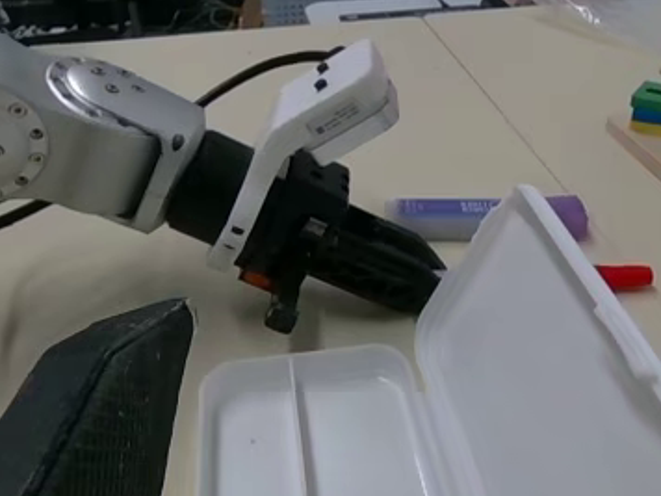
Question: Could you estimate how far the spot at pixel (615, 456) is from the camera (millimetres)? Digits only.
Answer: 193

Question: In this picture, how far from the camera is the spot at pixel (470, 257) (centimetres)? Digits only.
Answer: 28.6

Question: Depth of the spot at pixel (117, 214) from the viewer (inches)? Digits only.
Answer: 13.1

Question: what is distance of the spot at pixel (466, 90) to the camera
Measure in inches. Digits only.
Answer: 23.1

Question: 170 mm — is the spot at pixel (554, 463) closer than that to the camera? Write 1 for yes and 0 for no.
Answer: 0

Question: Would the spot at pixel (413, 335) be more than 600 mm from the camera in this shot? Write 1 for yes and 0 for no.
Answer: 0

